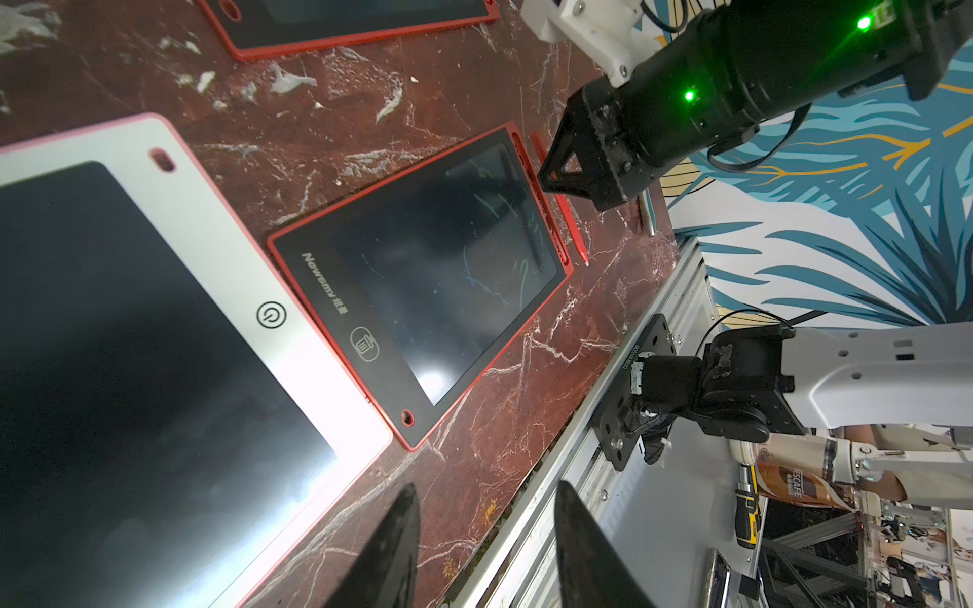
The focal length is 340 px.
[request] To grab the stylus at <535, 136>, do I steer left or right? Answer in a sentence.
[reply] Relative to the end effector, the stylus at <535, 136> falls on the right.
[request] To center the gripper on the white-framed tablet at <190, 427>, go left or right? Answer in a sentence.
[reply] Relative to my fingers, the white-framed tablet at <190, 427> is on my left.
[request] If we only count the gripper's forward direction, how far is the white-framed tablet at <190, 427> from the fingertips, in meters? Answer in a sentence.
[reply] The axial distance from the jaws to the white-framed tablet at <190, 427> is 0.047 meters.
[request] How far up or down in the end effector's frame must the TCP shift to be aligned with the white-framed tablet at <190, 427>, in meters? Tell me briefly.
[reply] It's 0.024 meters down in the gripper's frame.
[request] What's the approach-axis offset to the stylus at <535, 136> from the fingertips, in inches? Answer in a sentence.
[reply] Only counting the approach direction, the stylus at <535, 136> is forward of the fingertip plane by 11.6 inches.
